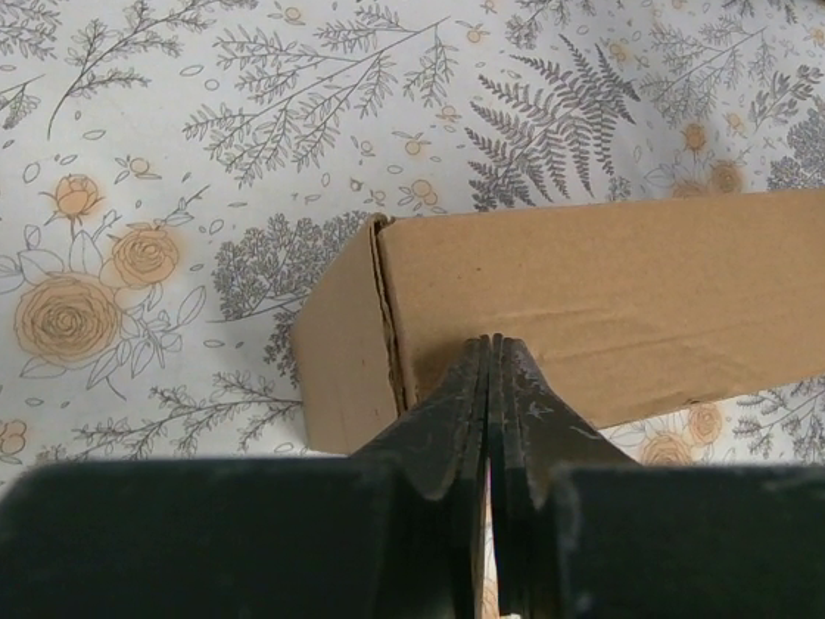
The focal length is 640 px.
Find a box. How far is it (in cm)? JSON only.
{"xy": [679, 302], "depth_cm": 18.3}
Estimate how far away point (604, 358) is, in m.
0.169
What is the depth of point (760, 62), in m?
0.498
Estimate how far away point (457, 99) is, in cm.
37.7
